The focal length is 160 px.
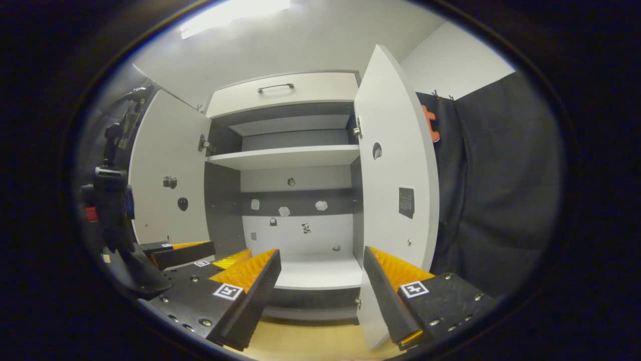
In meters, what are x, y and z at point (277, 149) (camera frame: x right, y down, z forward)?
(-0.111, -0.097, 0.376)

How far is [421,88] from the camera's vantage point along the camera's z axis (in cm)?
74.8

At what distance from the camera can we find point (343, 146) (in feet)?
1.219

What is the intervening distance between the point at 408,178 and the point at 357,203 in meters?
0.367

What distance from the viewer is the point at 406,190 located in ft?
0.600

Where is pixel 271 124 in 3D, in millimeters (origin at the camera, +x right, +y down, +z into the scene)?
(-180, -240, 516)

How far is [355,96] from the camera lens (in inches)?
14.85

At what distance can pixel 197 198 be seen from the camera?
35.9 cm

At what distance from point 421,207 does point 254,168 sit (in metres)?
0.596

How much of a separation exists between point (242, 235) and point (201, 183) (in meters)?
0.365

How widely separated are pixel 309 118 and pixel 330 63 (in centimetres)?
75.4

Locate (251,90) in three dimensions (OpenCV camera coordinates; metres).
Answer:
(-0.209, -0.313, 0.365)

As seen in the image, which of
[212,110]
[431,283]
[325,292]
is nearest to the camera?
[431,283]

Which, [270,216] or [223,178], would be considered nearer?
[223,178]

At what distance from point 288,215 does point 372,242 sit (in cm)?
41.2

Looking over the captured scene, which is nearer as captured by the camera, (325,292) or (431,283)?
(431,283)

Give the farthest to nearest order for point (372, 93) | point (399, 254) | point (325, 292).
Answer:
point (325, 292), point (372, 93), point (399, 254)

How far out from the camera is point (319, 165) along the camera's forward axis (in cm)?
59.6

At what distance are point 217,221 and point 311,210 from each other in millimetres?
372

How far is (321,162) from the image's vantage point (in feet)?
1.780

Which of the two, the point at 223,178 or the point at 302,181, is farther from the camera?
the point at 302,181

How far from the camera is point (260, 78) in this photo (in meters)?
0.372

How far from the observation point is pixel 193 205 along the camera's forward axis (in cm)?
33.7
